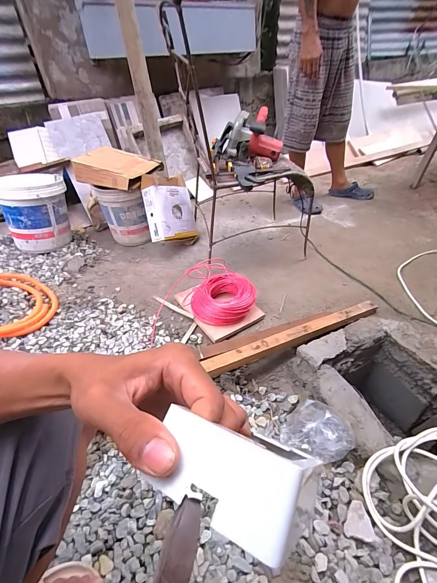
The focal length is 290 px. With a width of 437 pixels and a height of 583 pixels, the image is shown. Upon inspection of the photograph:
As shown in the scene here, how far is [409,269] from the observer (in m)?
1.26

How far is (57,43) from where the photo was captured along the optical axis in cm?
157.5

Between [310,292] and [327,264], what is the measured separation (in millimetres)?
217

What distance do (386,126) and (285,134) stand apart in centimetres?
141.3

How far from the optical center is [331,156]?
5.483 ft

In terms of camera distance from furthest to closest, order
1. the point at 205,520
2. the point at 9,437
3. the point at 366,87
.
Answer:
the point at 366,87, the point at 205,520, the point at 9,437

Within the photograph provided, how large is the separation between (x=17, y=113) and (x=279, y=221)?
1.54m

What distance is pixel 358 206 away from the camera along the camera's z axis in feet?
5.63

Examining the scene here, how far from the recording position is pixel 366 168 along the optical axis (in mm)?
2105

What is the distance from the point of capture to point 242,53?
5.757 feet

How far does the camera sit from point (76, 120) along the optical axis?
1667mm

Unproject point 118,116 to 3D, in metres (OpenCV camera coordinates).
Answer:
(-0.599, -1.051, 1.773)

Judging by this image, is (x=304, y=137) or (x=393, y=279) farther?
(x=304, y=137)

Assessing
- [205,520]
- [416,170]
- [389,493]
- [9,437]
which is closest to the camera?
[9,437]

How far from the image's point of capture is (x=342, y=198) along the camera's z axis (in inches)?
70.86

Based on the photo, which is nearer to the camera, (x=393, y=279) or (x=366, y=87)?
(x=393, y=279)

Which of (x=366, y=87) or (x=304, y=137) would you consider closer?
(x=304, y=137)

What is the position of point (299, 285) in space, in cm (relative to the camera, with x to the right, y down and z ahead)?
(34.4, -2.7, 124.2)

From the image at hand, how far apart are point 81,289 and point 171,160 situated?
1089 mm

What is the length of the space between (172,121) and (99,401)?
2051mm

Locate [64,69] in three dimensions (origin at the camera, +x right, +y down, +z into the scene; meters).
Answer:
(-0.892, -1.287, 1.709)

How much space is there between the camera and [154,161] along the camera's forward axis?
146.3 cm

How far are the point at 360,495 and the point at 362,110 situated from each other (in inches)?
100.38
